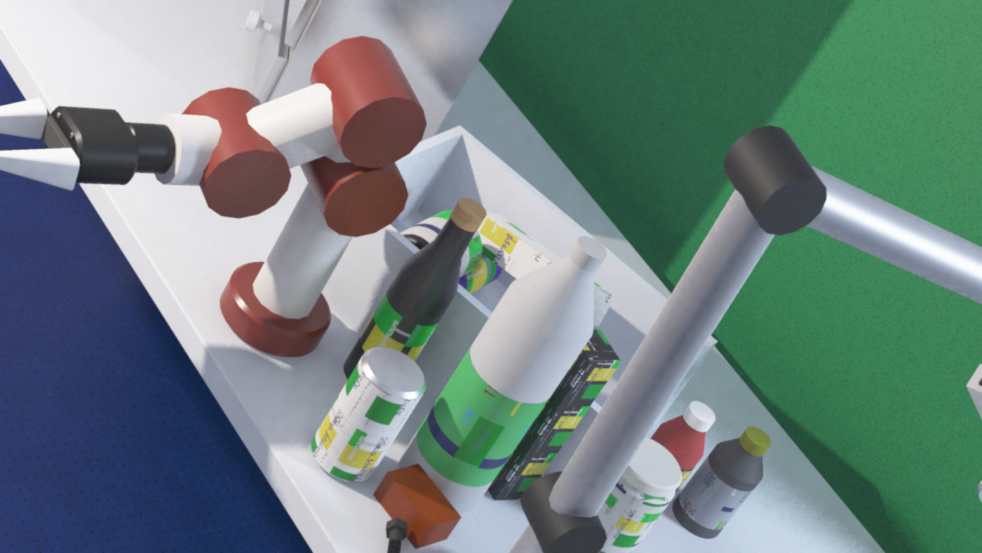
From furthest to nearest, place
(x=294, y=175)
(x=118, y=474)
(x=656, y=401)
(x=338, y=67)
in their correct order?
(x=118, y=474) > (x=294, y=175) > (x=338, y=67) > (x=656, y=401)

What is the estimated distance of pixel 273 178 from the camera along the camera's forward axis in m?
1.788

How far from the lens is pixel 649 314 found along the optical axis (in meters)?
2.127

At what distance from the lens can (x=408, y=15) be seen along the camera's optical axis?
2.113 meters

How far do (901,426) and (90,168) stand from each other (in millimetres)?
1028

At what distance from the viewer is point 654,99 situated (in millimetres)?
2493

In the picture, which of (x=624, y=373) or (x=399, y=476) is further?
(x=399, y=476)

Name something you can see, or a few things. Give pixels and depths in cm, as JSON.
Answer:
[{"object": "block", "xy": [417, 505], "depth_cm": 180.5}, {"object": "bottle", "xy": [508, 376], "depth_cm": 177.2}]

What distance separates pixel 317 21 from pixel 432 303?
40.4cm

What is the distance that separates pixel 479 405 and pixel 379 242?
256 mm

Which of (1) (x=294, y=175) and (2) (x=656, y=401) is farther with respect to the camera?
(1) (x=294, y=175)

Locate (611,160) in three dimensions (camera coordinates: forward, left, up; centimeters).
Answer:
(255.0, -15.8, 15.2)

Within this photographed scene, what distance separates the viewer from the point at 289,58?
216.2cm

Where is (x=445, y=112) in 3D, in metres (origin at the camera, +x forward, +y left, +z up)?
(2.188, 0.051, 0.184)

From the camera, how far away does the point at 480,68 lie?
2592mm

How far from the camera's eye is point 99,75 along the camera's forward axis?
2.152 meters

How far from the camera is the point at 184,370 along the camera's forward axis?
10.399ft

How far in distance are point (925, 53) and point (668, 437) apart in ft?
1.882
